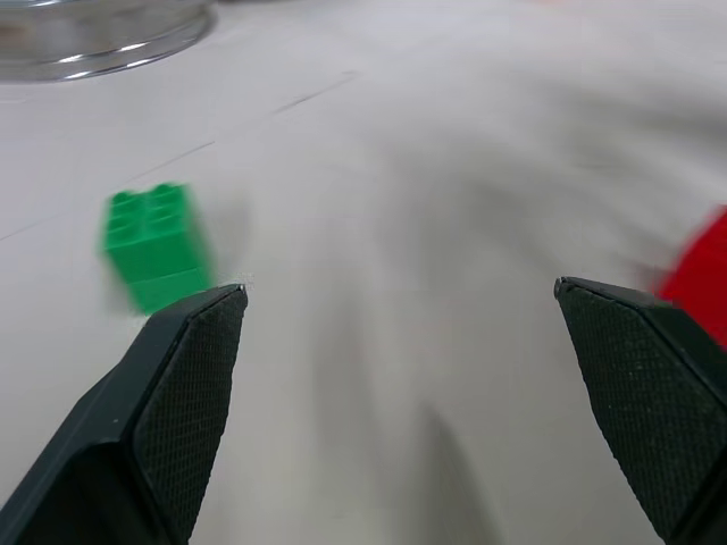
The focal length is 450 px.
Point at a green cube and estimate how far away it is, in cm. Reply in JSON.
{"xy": [157, 244], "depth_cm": 15.7}
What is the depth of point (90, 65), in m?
0.350
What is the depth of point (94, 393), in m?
0.061
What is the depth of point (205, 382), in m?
0.076
